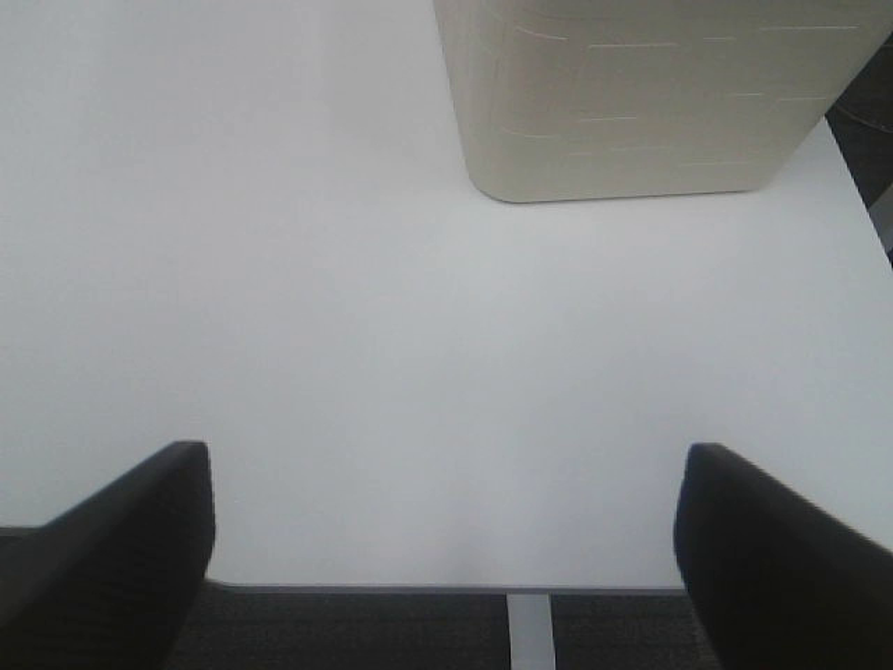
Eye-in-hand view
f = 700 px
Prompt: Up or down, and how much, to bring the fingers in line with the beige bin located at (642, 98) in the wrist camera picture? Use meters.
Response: up 0.04 m

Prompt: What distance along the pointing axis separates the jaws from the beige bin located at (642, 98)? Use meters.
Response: approx. 0.28 m

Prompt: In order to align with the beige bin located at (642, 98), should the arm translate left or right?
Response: right

